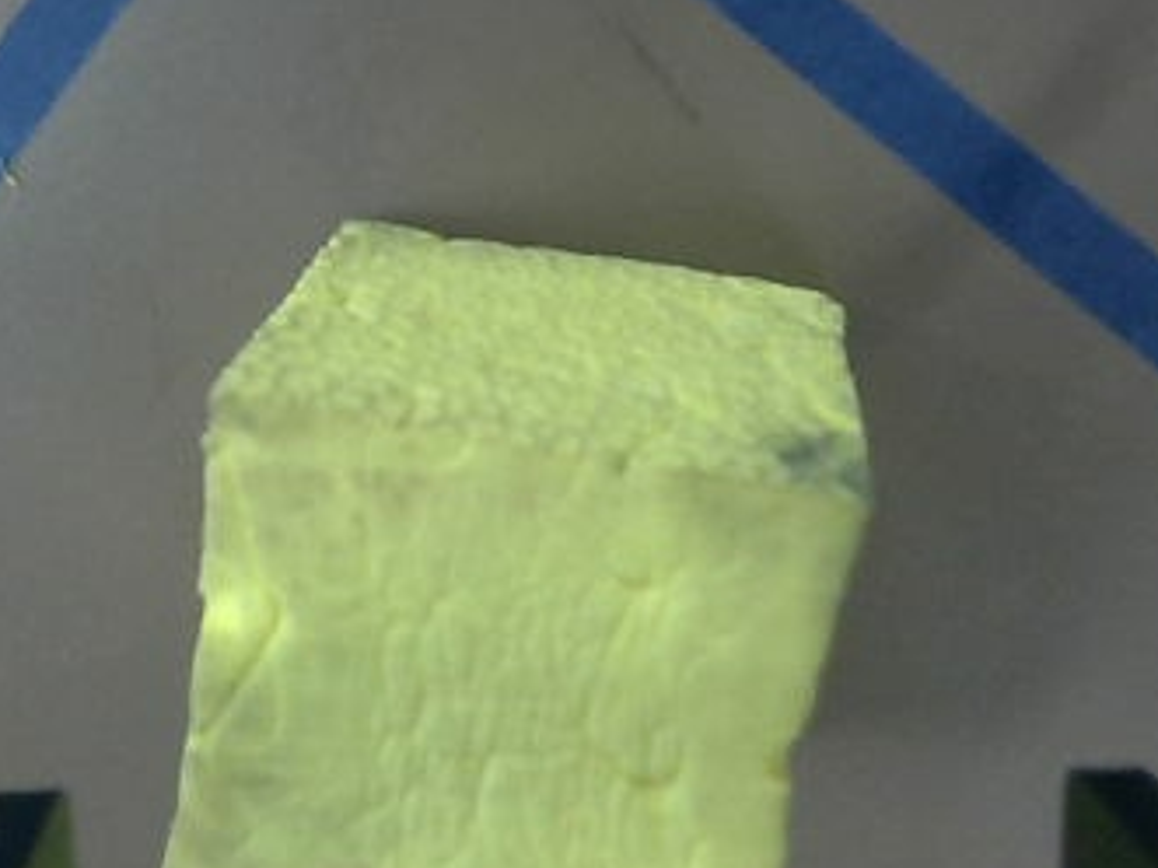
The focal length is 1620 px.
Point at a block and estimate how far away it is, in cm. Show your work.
Position in the image: (516, 673)
Edge pixels: (199, 585), (817, 688)
Size in pixels = √((817 − 199)² + (688 − 585)²) = 627 px
Physical size ≈ 5.5 cm
Distance = focal length × physical size ÷ size in pixels = 1620 × 5.5 ÷ 627 = 14.2 cm
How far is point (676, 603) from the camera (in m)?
0.139
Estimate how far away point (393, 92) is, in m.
0.191
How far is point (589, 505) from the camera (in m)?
0.138
